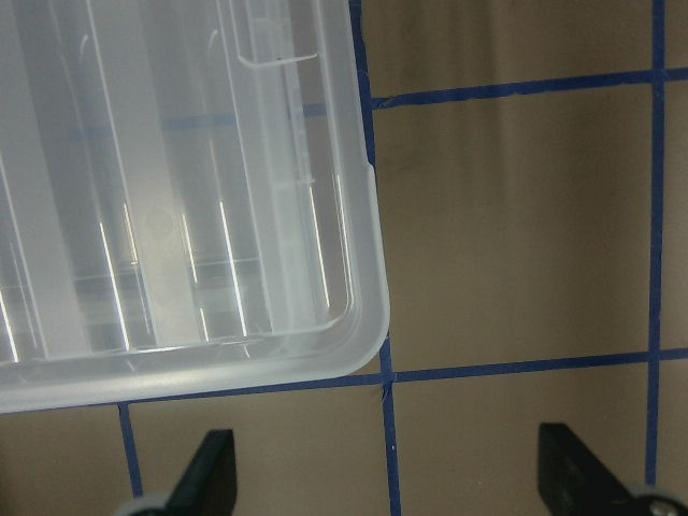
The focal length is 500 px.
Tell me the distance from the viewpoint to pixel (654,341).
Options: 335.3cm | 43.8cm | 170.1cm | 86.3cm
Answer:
43.8cm
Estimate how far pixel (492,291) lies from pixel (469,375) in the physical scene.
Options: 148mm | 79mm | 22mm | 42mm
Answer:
79mm
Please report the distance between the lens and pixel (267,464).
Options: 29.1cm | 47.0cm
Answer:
47.0cm
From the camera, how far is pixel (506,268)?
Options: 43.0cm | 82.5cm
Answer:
43.0cm
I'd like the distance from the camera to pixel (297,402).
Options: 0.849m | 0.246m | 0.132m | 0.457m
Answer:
0.457m
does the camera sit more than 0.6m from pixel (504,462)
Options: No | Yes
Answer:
No
